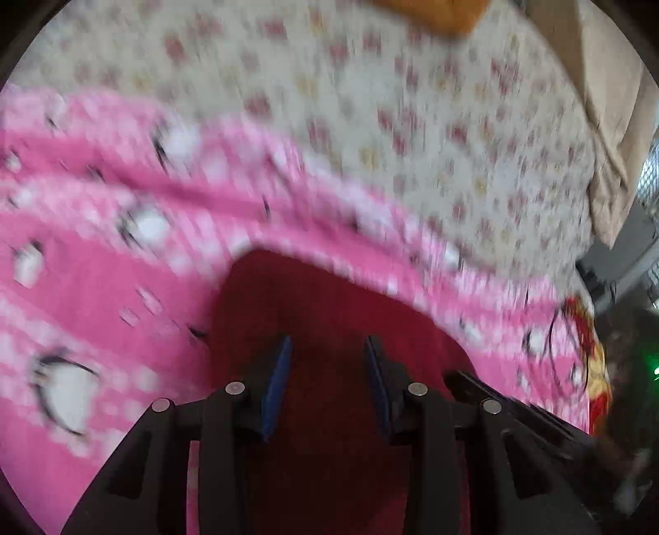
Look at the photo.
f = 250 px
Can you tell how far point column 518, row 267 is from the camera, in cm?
Around 35.0 cm.

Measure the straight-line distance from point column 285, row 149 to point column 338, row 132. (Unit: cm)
The distance is about 6.2 cm.

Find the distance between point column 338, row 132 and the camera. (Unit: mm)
Looks like 219 mm.

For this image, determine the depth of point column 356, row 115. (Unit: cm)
I'd estimate 22.1 cm.

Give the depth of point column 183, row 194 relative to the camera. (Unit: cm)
Maybe 18.2 cm.

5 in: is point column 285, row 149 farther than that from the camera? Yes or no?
Yes.

